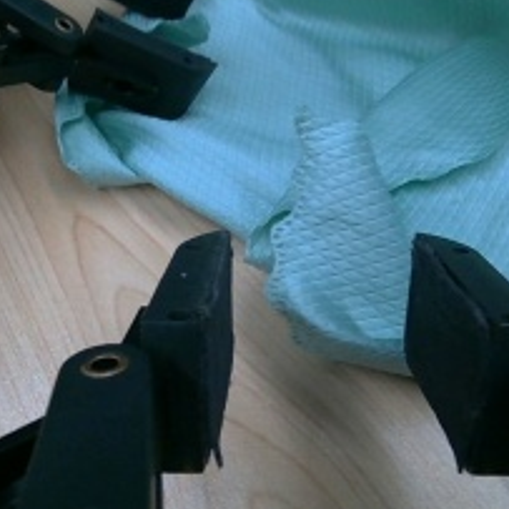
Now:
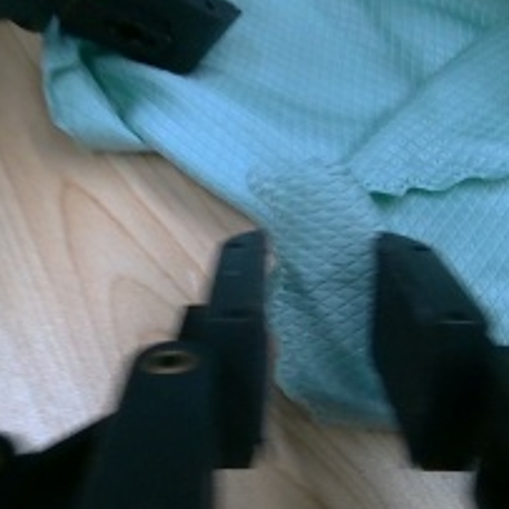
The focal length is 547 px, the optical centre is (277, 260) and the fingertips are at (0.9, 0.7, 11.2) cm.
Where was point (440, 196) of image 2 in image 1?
[389, 200]
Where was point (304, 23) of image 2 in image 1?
[272, 71]
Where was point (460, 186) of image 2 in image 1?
[404, 189]
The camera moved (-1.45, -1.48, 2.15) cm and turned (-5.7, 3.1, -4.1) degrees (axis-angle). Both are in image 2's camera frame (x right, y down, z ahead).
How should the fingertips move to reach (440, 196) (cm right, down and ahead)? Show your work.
In image 1: (389, 200)
Lens distortion: small
Corrected for the turn = (389, 200) rotated by (5.7, -3.1, 4.1) degrees = (366, 152)
Shift in x = 366 - 440 = -74 px
Pixels from centre = 366 - 277 = 89 px
Depth = (focal length × move right - pixels from centre × move ahead) / shift = (547 × (-1.45) - 89 × 2.15) / (-74) = (-793.15 - 191.35) / (-74) = -984.5 / (-74) = 13.3 cm
Right of the camera = (x - centre x) × depth / focal length = (440 - 277) × 13.3 / 547 = 4.0 cm
Down from the camera = (y - centre y) × depth / focal length = (196 - 260) × 13.3 / 547 = -1.6 cm
From the fingertips = (right, down, depth) - fingertips = (4.0, -1.6, 13.3) - (0.9, 0.7, 11.2) = (3.1, -2.3, 2.1) cm
If I closed now, would that point be between the fingertips? no
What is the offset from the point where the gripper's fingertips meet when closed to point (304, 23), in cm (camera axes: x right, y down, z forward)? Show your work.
In image 1: (272, 71)
Lens distortion: small
Corrected for the turn = (272, 71) rotated by (5.7, -3.1, 4.1) degrees = (258, 6)
Shift in x = 258 - 304 = -46 px
Pixels from centre = 258 - 277 = -19 px
Depth = (focal length × move right - pixels from centre × move ahead) / shift = (547 × (-1.45) - (-19) × 2.15) / (-46) = (-793.15 - (-40.85)) / (-46) = -752.3 / (-46) = 16.4 cm
Right of the camera = (x - centre x) × depth / focal length = (304 - 277) × 16.4 / 547 = 0.8 cm
Down from the camera = (y - centre y) × depth / focal length = (23 - 260) × 16.4 / 547 = -7.1 cm
From the fingertips = (right, down, depth) - fingertips = (0.8, -7.1, 16.4) - (0.9, 0.7, 11.2) = (-0.1, -7.8, 5.2) cm
If I closed now, would that point be between the fingertips? no
